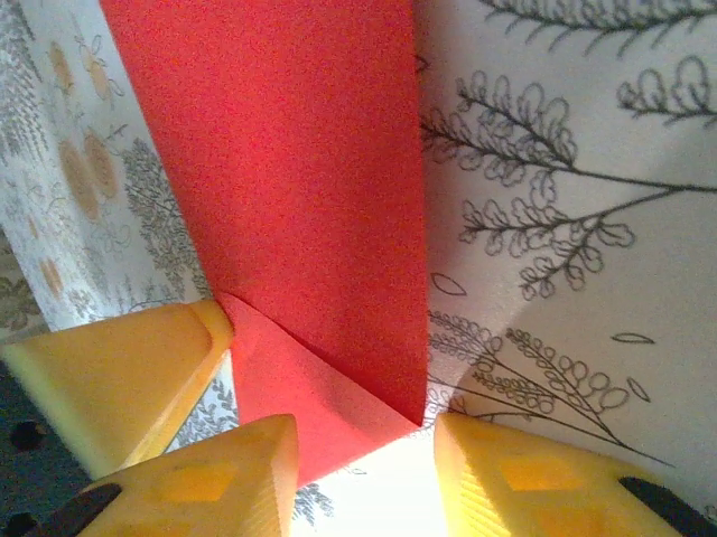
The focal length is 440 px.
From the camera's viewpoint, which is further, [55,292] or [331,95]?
[55,292]

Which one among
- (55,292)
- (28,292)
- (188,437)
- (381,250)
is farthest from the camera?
(28,292)

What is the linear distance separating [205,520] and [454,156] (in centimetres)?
6.2

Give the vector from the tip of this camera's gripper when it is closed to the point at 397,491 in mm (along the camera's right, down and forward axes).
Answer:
(8, 23, 20)

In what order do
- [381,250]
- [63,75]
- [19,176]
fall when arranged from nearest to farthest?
[381,250] → [63,75] → [19,176]

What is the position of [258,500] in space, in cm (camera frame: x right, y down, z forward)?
(-1.5, 3.4, 6.3)

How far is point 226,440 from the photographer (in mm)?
77

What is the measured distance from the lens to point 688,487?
6.1cm

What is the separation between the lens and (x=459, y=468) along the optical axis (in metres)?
0.07

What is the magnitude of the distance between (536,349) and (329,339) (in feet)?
0.17

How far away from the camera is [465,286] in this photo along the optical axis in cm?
7.6

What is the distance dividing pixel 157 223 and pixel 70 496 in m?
0.10

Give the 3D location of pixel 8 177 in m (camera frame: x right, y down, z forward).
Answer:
(-0.274, -0.070, 0.335)

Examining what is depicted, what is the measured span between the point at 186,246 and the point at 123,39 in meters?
0.06

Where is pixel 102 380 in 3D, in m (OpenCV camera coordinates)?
(-0.055, 0.024, 0.092)

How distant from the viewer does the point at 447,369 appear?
8.6 centimetres

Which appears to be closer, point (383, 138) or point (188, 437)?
point (383, 138)

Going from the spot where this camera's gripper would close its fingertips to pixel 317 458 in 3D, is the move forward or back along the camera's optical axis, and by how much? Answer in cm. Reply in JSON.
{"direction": "forward", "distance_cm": 3.8}

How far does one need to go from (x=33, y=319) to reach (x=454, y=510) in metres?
0.63

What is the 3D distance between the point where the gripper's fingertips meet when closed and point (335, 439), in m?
0.03

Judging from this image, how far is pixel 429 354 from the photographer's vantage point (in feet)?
0.29

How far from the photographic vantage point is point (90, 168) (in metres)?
0.19

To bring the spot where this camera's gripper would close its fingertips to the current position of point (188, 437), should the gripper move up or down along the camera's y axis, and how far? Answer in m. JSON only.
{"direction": "down", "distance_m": 0.058}

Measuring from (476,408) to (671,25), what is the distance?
0.217ft

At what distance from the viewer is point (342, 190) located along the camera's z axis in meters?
0.09

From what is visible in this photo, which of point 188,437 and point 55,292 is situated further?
point 55,292

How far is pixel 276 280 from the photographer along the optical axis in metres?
0.11
